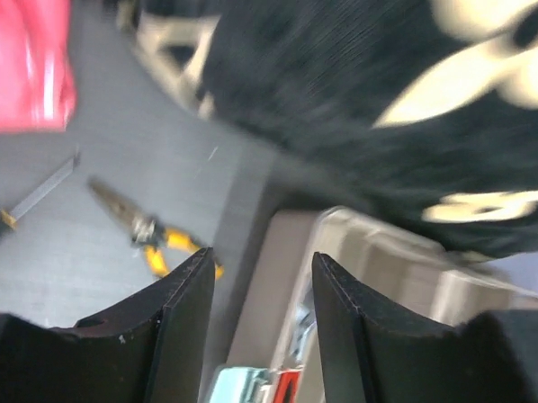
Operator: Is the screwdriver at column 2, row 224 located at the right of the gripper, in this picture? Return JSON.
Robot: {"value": false}
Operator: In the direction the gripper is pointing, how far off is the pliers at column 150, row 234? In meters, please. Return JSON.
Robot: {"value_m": 0.125}
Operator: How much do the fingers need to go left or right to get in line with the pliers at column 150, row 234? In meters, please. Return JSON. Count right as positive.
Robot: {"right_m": -0.113}
